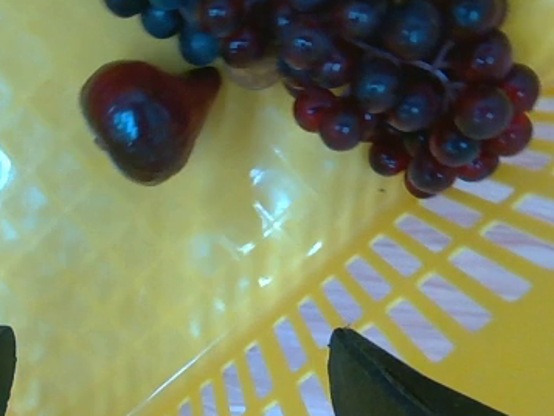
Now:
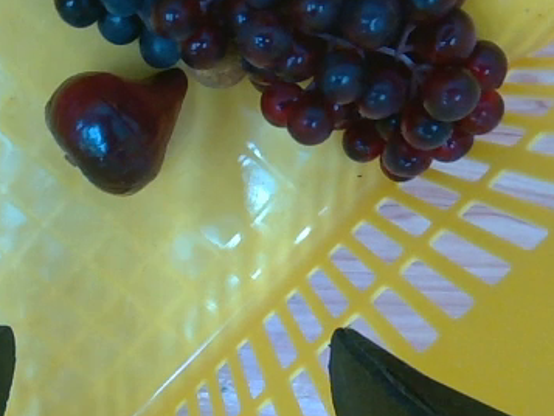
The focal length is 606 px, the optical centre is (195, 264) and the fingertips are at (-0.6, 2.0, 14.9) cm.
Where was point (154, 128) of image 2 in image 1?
[184, 120]
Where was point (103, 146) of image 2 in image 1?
[133, 131]
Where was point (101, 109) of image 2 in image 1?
[135, 96]
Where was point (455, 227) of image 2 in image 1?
[476, 245]
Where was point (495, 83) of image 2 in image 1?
[527, 105]
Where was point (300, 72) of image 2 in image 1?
[336, 78]
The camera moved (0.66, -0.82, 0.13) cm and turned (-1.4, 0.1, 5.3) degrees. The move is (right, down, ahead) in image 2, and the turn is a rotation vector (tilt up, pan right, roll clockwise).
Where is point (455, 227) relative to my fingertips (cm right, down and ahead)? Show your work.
Same point in image 1: (476, 245)
Lens distortion: small
Corrected for the turn = (476, 245) rotated by (1.4, -0.1, -5.3) degrees = (472, 204)
Shift in y = 204 - 227 = -23 px
Pixels from centre = 204 - 264 = -60 px
Depth = (focal length * move down - pixels from centre * move ahead) / shift = (606 * (-0.82) - (-60) * 0.13) / (-23) = (-496.92 - (-7.8)) / (-23) = -489.12 / (-23) = 21.3 cm
Right of the camera = (x - centre x) * depth / focal length = (455 - 195) * 21.3 / 606 = 9.1 cm
Down from the camera = (y - centre y) * depth / focal length = (227 - 264) * 21.3 / 606 = -1.3 cm
Offset = (right, down, depth) - fingertips = (9.1, -1.3, 21.3) - (-0.6, 2.0, 14.9) = (9.7, -3.3, 6.4) cm
Would closing now pinch that exact spot? no
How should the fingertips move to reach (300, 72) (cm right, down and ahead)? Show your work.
Same point in image 1: (336, 78)
Lens distortion: small
Corrected for the turn = (336, 78) rotated by (1.4, -0.1, -5.3) degrees = (317, 49)
Shift in y = 49 - 72 = -23 px
Pixels from centre = 49 - 264 = -215 px
Depth = (focal length * move down - pixels from centre * move ahead) / shift = (606 * (-0.82) - (-215) * 0.13) / (-23) = (-496.92 - (-27.95)) / (-23) = -468.97 / (-23) = 20.4 cm
Right of the camera = (x - centre x) * depth / focal length = (300 - 195) * 20.4 / 606 = 3.5 cm
Down from the camera = (y - centre y) * depth / focal length = (72 - 264) * 20.4 / 606 = -6.5 cm
Offset = (right, down, depth) - fingertips = (3.5, -6.5, 20.4) - (-0.6, 2.0, 14.9) = (4.1, -8.5, 5.5) cm
Would closing now pinch that exact spot? no
